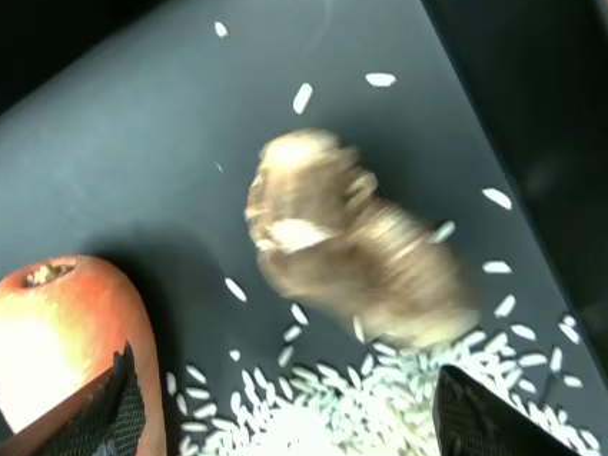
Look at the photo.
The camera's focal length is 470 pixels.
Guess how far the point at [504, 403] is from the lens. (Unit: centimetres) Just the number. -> 7.5
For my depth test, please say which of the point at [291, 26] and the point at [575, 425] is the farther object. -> point at [575, 425]
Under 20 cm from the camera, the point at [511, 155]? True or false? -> true
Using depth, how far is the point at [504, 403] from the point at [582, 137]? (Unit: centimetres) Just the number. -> 6.5
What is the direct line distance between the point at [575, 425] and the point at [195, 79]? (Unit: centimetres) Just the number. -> 13.5
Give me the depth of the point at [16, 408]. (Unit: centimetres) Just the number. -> 10.4
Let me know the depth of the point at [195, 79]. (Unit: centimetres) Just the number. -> 10.6
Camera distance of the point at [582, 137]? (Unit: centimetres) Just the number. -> 10.6
